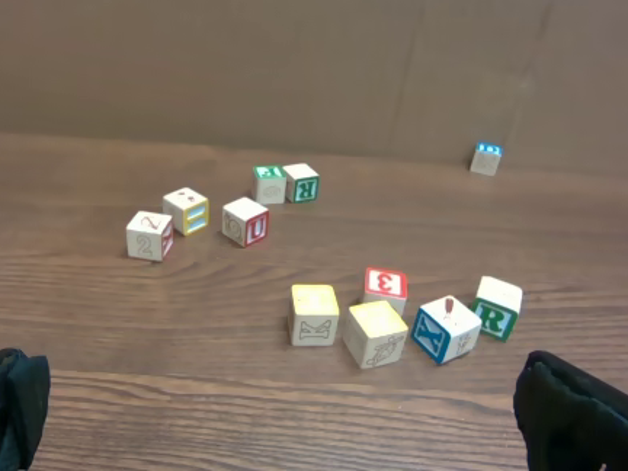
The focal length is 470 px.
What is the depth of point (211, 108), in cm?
62.0
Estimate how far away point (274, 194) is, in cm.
49.4
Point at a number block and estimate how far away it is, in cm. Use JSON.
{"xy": [445, 332], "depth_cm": 31.1}
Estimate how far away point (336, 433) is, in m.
0.272
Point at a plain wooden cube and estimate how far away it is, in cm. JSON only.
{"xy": [374, 335], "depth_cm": 30.1}
